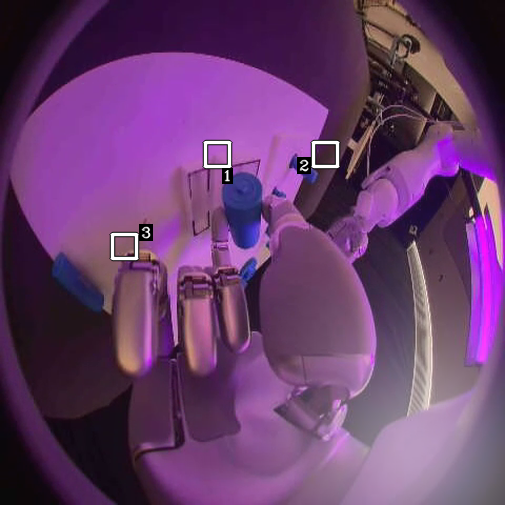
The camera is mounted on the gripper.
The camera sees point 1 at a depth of 11.2 cm.
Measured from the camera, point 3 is 9.0 cm away.
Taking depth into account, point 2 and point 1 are 35.7 cm apart.
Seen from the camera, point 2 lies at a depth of 32.8 cm.
